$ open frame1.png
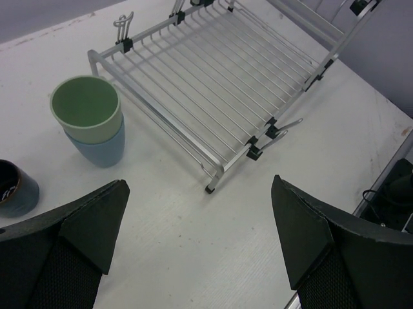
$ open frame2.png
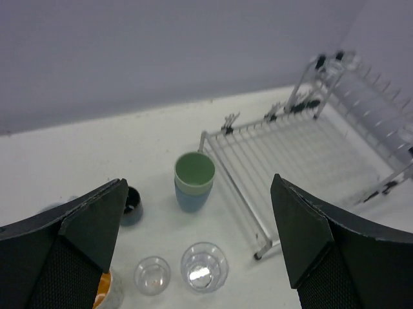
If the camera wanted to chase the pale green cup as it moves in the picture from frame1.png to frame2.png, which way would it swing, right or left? right
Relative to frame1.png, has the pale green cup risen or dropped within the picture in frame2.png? dropped
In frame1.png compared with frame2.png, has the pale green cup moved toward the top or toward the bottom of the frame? toward the top
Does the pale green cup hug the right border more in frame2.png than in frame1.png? yes
